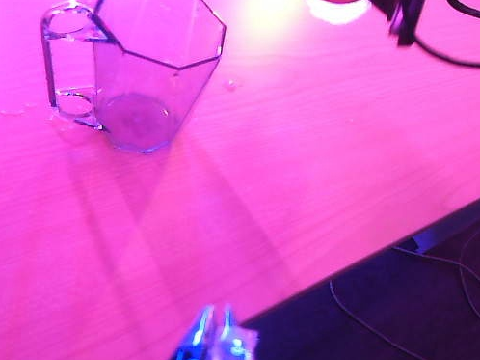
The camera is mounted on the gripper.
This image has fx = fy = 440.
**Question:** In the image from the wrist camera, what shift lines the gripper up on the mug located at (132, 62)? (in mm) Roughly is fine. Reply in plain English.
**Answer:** 67 mm to the left and 1 mm up.

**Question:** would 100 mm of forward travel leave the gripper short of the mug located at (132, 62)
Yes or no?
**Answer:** Yes

